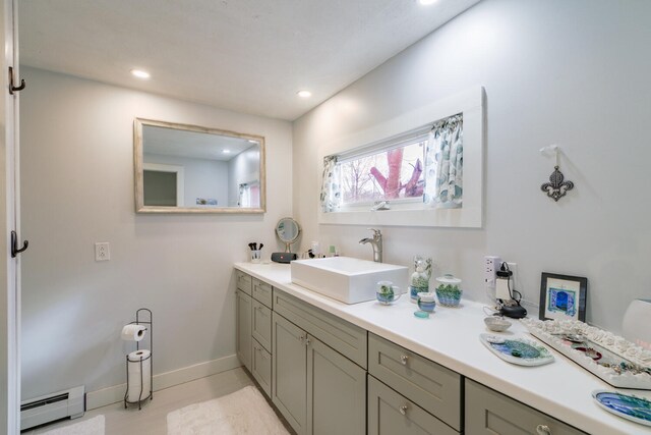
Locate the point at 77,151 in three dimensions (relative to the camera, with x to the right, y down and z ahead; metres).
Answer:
(-1.78, -0.47, 2.05)

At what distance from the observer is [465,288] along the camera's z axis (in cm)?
145

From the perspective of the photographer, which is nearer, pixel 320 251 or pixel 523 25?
pixel 523 25

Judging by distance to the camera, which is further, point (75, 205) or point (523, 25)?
point (75, 205)

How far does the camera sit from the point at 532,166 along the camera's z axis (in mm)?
1207

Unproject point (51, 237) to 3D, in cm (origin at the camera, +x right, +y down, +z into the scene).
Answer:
(-189, 14, 197)

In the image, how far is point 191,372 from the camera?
2.42 m

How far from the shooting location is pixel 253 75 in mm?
2064

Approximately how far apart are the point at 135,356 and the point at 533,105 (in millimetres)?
2829

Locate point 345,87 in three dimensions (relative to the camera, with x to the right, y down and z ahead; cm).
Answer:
(16, -102, 224)

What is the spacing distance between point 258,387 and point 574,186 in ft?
7.99

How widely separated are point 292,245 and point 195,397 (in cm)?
147

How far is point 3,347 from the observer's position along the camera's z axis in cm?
98

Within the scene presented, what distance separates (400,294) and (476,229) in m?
0.50

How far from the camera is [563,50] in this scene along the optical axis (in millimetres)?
1117

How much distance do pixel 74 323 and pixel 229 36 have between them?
222 centimetres

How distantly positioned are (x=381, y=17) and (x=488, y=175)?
97 cm

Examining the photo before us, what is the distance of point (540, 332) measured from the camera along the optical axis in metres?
0.98

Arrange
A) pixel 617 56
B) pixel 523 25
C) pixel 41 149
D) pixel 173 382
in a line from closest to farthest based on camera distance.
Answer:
pixel 617 56 → pixel 523 25 → pixel 41 149 → pixel 173 382

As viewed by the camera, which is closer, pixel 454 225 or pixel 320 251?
pixel 454 225

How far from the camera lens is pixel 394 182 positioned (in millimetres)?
1973

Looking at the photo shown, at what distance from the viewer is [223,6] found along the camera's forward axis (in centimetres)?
140

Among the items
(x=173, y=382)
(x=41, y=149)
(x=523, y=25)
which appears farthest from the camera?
(x=173, y=382)
